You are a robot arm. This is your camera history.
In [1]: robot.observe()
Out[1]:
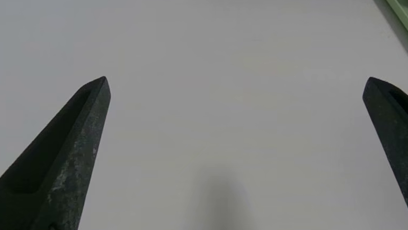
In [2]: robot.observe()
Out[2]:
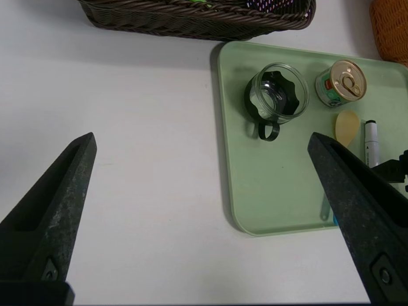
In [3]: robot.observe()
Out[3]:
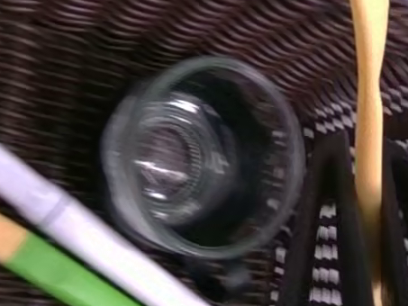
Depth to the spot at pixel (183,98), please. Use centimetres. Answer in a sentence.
I'd say 27.0 centimeters.
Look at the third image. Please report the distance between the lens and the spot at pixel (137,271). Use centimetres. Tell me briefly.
24.5 centimeters from the camera.
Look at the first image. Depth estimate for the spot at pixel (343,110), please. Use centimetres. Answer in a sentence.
Its depth is about 25.5 centimeters.
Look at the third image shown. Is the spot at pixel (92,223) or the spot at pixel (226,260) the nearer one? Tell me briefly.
The spot at pixel (92,223), it seems.
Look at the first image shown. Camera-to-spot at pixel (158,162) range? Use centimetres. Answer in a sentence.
The camera is 21.9 centimeters from the spot at pixel (158,162).
